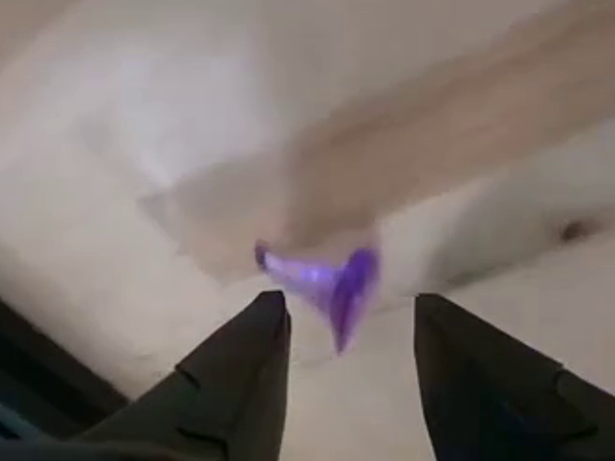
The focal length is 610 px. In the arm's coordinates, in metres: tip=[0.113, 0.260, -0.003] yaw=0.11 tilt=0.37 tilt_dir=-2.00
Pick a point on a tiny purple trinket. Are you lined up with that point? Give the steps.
Tiny purple trinket: pixel (328, 282)
Where the gripper would land: (363, 300)
Offset right in the picture ≈ -0.007 m
Offset up in the picture ≈ 0.004 m
Picture right, in the arm's axes = (cos(yaw), sin(yaw)) = (cos(0.11), sin(0.11)) = (0.994, 0.110)
Picture up, in the arm's axes = (-sin(yaw), cos(yaw)) = (-0.110, 0.994)
Move = offset right · picture right + offset up · picture up = -0.007 · (0.994, 0.110) + 0.004 · (-0.110, 0.994) = (-0.007, 0.003) m
Target = tip + move = (0.113, 0.260) + (-0.007, 0.003) = (0.106, 0.263) m
Distance to move = √((-0.007)² + 0.003²) = 0.008 m
Lined up (within 0.02 m)? 0.008 < 0.02, so yes
